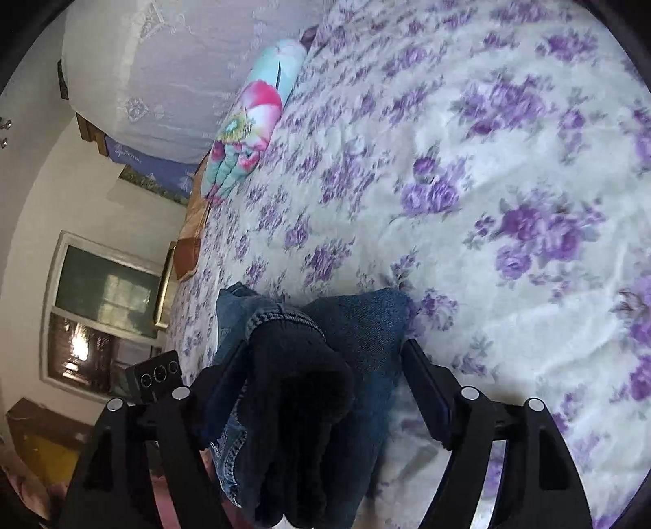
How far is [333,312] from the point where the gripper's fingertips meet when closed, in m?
0.020

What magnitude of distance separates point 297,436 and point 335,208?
0.590 ft

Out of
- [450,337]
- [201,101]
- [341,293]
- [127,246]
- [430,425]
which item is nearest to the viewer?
[430,425]

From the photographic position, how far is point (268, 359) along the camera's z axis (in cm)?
10.4

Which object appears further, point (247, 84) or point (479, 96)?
point (247, 84)

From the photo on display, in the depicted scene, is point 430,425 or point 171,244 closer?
point 430,425

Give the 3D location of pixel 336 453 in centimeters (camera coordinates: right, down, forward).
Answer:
(0.5, 8.3, 9.6)

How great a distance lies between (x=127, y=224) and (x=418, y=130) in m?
1.930

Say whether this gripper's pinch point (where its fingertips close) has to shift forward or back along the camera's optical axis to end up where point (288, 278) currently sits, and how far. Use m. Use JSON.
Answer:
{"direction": "forward", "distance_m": 0.129}

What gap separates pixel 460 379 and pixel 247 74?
963 millimetres

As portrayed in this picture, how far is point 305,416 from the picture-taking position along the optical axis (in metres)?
0.096

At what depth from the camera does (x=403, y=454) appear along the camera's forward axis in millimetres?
97

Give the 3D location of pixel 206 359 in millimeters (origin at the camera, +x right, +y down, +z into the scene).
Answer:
(-232, 160, 424)

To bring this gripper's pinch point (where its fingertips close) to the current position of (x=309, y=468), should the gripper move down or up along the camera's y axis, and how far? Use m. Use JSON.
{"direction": "down", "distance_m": 0.047}

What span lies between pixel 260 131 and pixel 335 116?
0.866 feet

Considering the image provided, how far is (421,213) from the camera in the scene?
13.6cm

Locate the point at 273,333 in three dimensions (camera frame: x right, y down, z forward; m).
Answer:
(-0.026, 0.027, 0.116)

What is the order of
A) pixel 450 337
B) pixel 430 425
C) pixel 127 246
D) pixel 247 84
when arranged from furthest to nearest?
1. pixel 127 246
2. pixel 247 84
3. pixel 450 337
4. pixel 430 425

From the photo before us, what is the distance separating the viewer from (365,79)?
0.772 ft

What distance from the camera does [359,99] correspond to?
230 millimetres

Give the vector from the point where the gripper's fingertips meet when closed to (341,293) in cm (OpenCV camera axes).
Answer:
(0.9, -2.5, 5.0)

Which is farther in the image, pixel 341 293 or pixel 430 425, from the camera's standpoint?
pixel 341 293

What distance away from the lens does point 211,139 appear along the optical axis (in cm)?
94.0

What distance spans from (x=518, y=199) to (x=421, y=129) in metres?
0.091

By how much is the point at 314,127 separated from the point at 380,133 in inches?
6.22

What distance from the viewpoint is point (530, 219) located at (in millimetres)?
83

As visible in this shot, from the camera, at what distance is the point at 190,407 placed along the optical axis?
67 mm
